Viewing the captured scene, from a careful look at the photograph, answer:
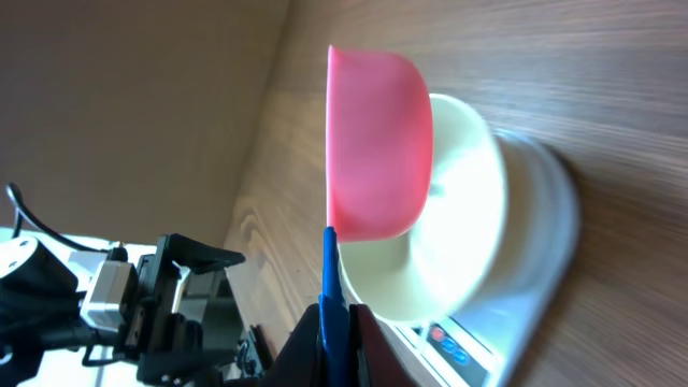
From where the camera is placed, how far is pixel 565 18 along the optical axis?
27.8 centimetres

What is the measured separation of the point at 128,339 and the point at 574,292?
0.363 metres

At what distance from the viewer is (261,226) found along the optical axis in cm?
78.4

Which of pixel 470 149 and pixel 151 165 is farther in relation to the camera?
pixel 151 165

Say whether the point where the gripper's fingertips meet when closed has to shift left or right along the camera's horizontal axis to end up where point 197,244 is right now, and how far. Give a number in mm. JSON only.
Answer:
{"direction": "left", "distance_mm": 149}

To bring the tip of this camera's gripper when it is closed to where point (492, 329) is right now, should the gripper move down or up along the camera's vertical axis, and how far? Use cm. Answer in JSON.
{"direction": "down", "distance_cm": 6.8}

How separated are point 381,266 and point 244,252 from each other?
616 mm

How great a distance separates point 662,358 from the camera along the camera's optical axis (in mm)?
199

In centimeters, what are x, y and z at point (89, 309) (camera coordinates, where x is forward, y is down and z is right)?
(27.0, 9.1, -19.6)

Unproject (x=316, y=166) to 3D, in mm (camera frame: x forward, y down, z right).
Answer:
(608, -47, -41)

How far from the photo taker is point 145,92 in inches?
32.12

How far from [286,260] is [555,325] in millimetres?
475

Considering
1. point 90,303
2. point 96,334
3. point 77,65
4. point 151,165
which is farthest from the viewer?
point 151,165

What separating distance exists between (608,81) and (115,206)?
0.997 metres

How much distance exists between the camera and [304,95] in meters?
0.702

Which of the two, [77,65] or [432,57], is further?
[77,65]

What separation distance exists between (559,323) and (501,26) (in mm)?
264

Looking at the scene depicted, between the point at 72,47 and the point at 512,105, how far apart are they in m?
0.867

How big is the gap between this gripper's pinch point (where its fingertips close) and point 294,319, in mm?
528

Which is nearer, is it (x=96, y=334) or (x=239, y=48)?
(x=96, y=334)

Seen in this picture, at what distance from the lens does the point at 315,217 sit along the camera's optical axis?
0.577m

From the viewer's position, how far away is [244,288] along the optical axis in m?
0.816

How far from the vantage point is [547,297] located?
24.8 centimetres

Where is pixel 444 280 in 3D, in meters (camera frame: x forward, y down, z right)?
(0.284, 0.071, 0.085)

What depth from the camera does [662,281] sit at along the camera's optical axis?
20.4 centimetres

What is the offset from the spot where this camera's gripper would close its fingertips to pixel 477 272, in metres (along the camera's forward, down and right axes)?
(0.097, 0.009, 0.076)

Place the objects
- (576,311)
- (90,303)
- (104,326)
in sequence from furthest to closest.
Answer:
(104,326)
(90,303)
(576,311)
